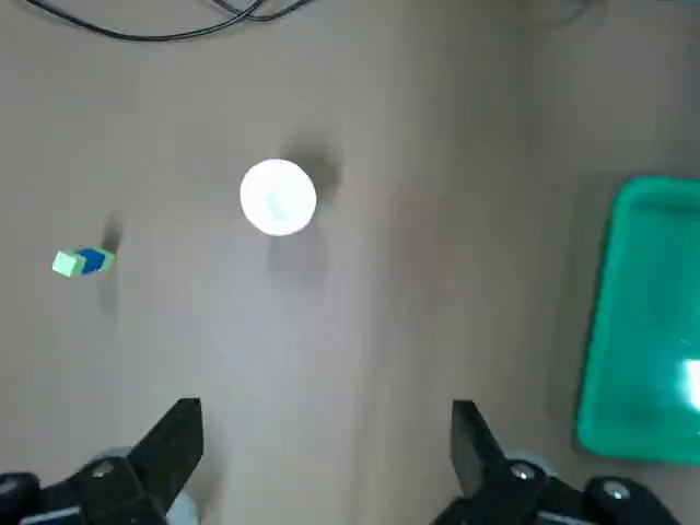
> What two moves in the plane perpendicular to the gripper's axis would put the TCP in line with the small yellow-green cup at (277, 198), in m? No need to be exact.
0.07 m to the left, 0.09 m up.
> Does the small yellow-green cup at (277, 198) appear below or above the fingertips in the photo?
Above.
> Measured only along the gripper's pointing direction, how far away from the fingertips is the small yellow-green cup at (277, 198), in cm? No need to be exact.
About 28 cm.
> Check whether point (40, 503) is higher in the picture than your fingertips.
No.
